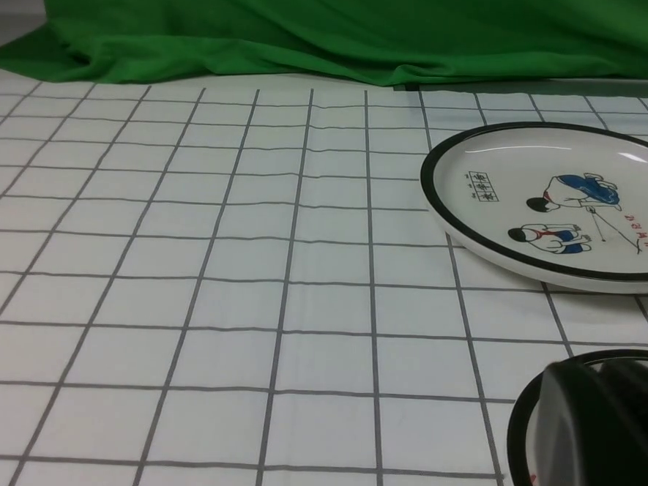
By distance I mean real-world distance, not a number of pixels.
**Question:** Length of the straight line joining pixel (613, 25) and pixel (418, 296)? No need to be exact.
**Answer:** About 39 centimeters apart.

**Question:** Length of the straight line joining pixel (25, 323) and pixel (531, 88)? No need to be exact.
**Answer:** About 47 centimeters apart.

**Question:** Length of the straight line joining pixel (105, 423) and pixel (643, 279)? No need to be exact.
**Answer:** About 27 centimeters apart.

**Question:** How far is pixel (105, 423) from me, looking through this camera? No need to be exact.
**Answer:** I'd estimate 29 centimeters.

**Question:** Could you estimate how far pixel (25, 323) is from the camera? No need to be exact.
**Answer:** It's about 34 centimeters away.

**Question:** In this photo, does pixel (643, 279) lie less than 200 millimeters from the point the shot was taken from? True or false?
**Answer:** false

